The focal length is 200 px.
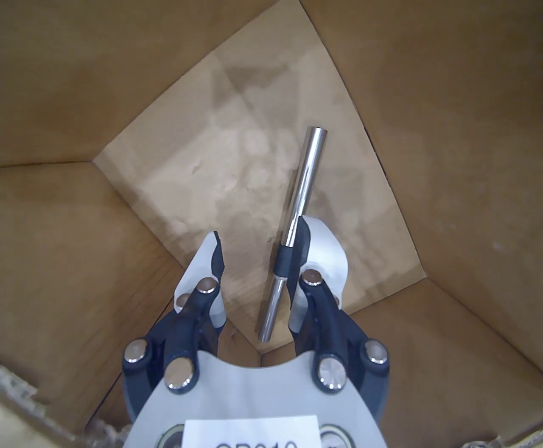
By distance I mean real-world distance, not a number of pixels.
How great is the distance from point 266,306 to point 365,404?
0.588ft

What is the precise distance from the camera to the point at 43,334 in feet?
0.316

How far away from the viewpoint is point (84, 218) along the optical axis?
15.1 cm

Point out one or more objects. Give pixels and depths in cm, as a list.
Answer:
- box [424, 106]: 9.6 cm
- metal rod [302, 186]: 17.8 cm

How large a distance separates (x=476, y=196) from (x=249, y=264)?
183 millimetres

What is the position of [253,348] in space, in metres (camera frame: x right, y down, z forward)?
(-0.015, 0.156, 0.253)

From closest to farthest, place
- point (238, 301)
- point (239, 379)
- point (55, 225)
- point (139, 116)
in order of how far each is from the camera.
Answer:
1. point (239, 379)
2. point (55, 225)
3. point (139, 116)
4. point (238, 301)

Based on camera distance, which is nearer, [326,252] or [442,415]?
[326,252]

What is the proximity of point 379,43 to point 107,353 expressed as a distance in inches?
9.10

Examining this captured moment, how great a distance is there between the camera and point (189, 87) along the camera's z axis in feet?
0.529

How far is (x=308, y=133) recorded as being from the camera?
170mm

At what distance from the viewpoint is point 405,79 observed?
0.097 meters

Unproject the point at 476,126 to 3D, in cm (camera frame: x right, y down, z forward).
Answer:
(8.5, -3.9, 7.5)

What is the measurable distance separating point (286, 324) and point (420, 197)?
0.193m

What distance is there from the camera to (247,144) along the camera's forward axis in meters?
0.177

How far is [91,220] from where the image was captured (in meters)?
0.156

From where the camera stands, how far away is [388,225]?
0.202 m

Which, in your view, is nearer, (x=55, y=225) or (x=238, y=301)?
(x=55, y=225)
